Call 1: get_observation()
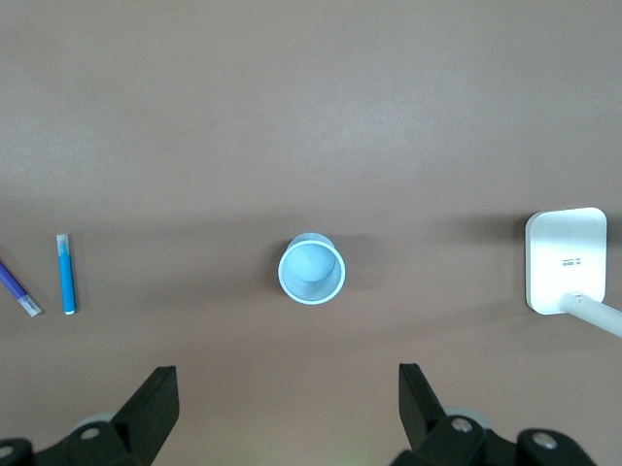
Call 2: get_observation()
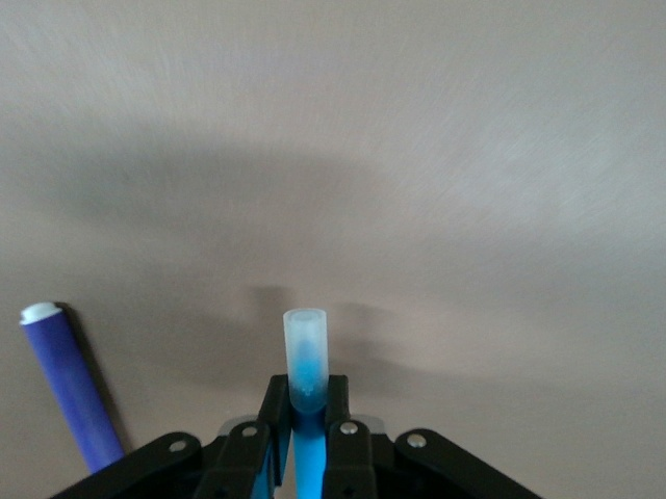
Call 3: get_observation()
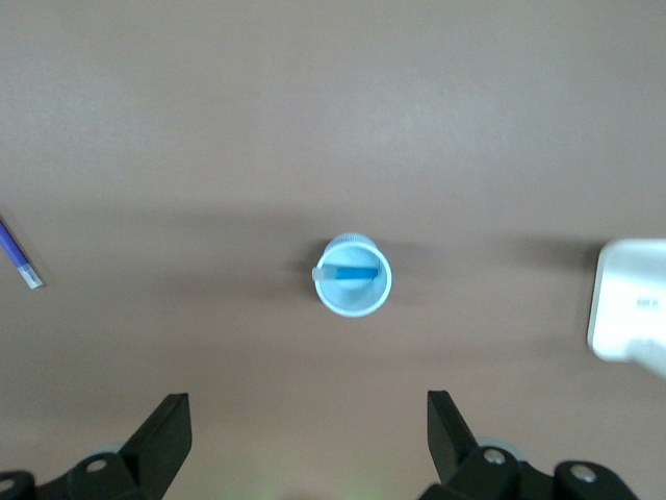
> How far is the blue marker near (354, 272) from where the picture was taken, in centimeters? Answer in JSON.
{"estimate_cm": 54.7}
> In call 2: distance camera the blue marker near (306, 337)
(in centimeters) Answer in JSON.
{"estimate_cm": 14.4}
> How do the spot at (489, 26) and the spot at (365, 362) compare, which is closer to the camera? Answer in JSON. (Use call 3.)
{"estimate": "spot at (489, 26)"}
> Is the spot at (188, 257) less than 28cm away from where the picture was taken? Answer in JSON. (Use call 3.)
{"estimate": false}
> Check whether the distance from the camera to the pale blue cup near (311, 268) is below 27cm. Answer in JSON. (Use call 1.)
{"estimate": false}
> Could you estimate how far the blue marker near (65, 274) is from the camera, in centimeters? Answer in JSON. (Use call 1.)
{"estimate_cm": 59.7}
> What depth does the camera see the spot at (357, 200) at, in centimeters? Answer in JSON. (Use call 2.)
{"estimate_cm": 17.3}
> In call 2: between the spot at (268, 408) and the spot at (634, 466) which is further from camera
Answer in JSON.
{"estimate": "spot at (634, 466)"}
